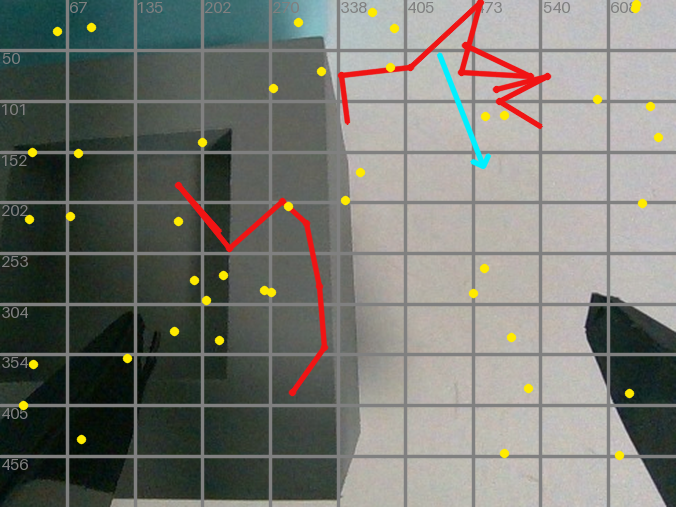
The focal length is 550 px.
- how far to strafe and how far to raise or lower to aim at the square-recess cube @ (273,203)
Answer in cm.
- Left by 1.3 centimeters / up by 1.2 centimeters.
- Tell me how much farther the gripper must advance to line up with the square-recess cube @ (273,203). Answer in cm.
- ~2.0 centimeters.
